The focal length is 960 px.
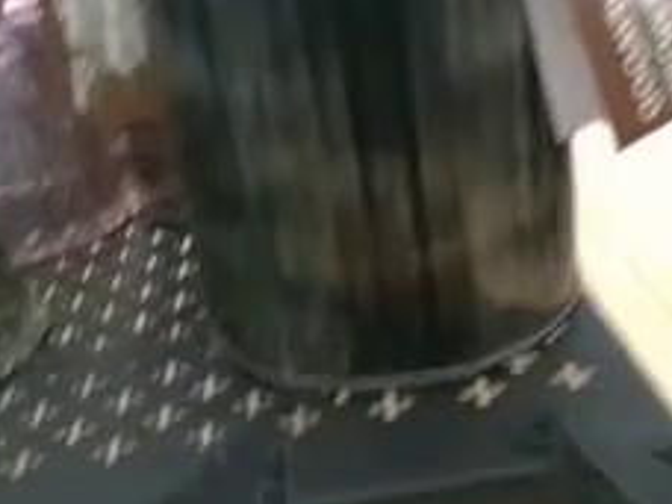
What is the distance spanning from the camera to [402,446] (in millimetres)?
153

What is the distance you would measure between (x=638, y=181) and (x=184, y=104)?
1.524 feet

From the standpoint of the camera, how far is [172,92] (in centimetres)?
16.9

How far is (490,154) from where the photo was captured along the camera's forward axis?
6.26 inches

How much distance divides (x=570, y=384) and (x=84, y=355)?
93mm

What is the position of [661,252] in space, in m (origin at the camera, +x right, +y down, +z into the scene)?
(0.169, 0.001, 0.494)

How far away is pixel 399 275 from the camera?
16.2cm

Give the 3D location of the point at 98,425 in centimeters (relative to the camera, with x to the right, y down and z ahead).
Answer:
(-4.1, 3.0, 16.4)

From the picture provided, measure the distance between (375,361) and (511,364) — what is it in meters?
0.024

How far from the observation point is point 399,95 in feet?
0.502

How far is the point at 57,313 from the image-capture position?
0.203m

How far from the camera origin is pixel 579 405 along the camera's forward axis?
156 mm

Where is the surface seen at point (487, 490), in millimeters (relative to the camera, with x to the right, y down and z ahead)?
(23, 37, 145)

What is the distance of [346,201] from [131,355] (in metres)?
0.056

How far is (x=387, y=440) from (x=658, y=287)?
0.341m

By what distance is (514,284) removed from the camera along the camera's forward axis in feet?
0.550

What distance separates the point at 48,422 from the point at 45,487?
19 mm

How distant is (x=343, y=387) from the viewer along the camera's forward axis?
6.64 inches
